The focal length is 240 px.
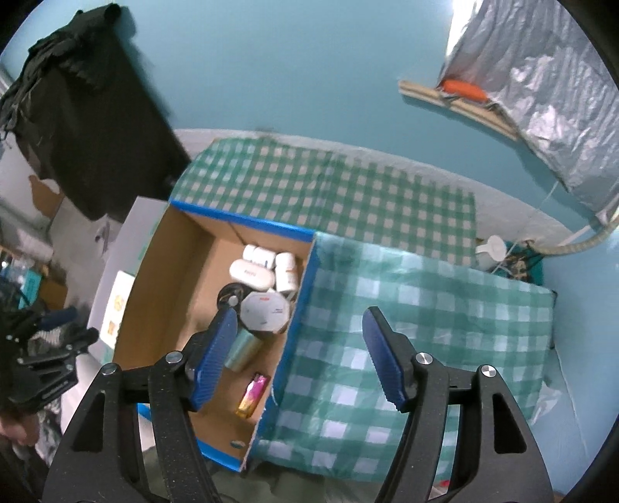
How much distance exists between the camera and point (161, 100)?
30.53 inches

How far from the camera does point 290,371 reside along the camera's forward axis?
0.315 m

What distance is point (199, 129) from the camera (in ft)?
3.086

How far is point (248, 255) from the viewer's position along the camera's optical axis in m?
0.360

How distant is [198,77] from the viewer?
2.132 feet

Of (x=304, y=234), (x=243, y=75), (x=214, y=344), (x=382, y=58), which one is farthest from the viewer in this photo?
(x=243, y=75)

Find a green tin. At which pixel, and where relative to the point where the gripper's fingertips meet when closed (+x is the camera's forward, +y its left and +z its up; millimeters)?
[242,350], offset (164, 78, -97)

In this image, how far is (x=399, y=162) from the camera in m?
0.783

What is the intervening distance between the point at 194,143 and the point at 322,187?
0.745 m

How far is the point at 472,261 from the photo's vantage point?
2.141 ft

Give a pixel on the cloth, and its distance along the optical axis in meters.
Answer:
[425, 293], 0.336 meters

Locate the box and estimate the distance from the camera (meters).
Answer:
[170, 266], 0.342 meters

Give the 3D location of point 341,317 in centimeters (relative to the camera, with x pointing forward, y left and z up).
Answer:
(33.9, -6.1, -9.9)

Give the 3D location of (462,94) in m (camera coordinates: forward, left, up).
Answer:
(0.437, -0.447, 0.428)

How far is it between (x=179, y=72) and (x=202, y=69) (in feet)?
0.366

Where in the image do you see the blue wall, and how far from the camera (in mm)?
[309, 77], 583 mm

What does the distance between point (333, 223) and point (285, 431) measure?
1.986 feet

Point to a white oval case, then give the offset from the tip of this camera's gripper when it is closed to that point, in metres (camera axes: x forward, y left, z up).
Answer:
(252,274), offset (0.217, 0.071, 0.000)

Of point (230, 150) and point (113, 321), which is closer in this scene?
point (113, 321)

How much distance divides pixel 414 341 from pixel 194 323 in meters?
0.350

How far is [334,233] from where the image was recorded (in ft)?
2.434

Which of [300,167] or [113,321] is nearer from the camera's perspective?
[113,321]
